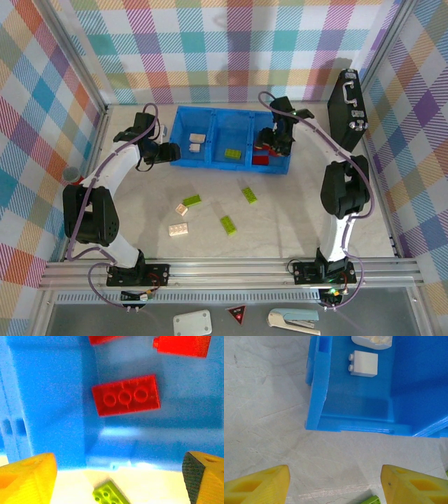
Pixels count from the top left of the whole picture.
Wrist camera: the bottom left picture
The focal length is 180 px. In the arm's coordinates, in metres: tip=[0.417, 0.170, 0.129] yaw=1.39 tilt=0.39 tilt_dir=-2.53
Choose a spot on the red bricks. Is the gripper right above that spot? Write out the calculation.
Red bricks: at (126, 396)
Spot straight below the gripper: (144, 414)
Offset right in the picture ≈ -0.018 m
Offset up in the picture ≈ 0.016 m
Picture right, in the arm's axes = (cos(yaw), sin(yaw)) = (cos(1.39), sin(1.39)) = (0.180, 0.984)
Picture up, in the arm's axes = (-sin(yaw), cos(yaw)) = (-0.984, 0.180)
Move = offset right × picture right + offset up × picture up = -0.018 × (0.180, 0.984) + 0.016 × (-0.984, 0.180) = (-0.019, -0.015) m
Target = tip + move = (0.417, 0.170) + (-0.019, -0.015) = (0.398, 0.155) m
Length of the move = √((-0.019)² + (-0.015)²) = 0.024 m
Lined up (within 0.02 m)? 0.024 ≥ 0.02, so no
